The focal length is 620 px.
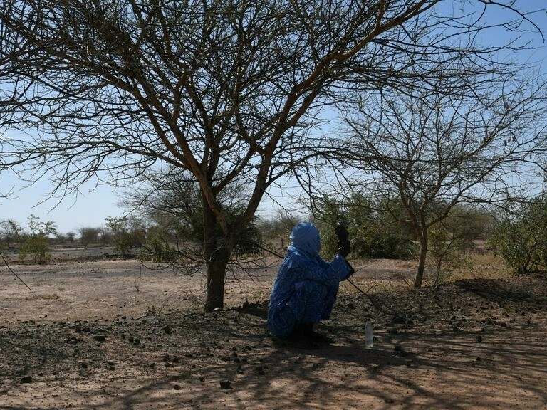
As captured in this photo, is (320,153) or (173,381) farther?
(320,153)

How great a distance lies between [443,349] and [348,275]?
1.05 m

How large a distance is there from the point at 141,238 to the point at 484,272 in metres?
19.2

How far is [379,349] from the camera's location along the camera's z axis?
18.4 feet

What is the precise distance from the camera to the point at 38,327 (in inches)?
284

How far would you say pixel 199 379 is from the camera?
4641 mm

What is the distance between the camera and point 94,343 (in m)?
6.00

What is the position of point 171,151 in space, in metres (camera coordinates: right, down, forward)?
(-1.26, -0.66, 7.55)

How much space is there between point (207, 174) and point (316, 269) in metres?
3.03

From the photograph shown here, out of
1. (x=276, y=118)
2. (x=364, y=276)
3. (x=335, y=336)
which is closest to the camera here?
(x=335, y=336)

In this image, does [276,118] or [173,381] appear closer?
[173,381]

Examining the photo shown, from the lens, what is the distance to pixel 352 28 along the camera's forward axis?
682 cm

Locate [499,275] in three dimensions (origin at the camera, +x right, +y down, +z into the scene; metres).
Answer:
(4.98, 1.56, 13.88)

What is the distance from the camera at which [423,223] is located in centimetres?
1040

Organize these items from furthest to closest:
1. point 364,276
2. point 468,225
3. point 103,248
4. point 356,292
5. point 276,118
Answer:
1. point 103,248
2. point 364,276
3. point 468,225
4. point 356,292
5. point 276,118

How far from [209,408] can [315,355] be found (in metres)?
1.67

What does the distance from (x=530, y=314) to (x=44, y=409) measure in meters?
6.11

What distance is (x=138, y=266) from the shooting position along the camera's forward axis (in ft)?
79.2

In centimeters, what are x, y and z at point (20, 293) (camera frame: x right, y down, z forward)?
(-641, 225, 1542)

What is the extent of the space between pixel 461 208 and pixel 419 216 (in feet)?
9.73

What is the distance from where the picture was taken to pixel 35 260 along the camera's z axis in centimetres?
3130

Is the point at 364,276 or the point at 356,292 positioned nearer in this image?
the point at 356,292

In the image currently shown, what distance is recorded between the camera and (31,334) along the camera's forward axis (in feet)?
20.8
